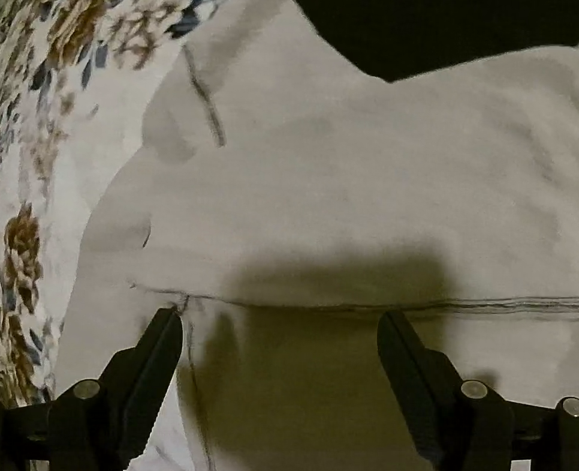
Which is closest to the camera between the spot at pixel x=449, y=170 and the spot at pixel x=296, y=101?
the spot at pixel x=449, y=170
Let me check the distance from the spot located at x=449, y=9 to the spot at pixel x=333, y=374. Give it in metres.
0.181 m
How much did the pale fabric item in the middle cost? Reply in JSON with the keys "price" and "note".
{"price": null, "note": "The photo can't show what it cost, so I can't tell."}
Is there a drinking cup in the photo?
No, there isn't.
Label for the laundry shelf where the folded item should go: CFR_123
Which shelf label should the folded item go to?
CFR_123
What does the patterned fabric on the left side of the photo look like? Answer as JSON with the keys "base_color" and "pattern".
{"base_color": "white", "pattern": "floral, in brown and dark blue-grey"}
Tell me how far into the scene the white garment located at x=400, y=185 sits, measured from the camera. Give it in metres.
0.149 m
Depth-wise, which is further back, the spot located at x=449, y=9 or the floral bedspread located at x=66, y=17?
the floral bedspread
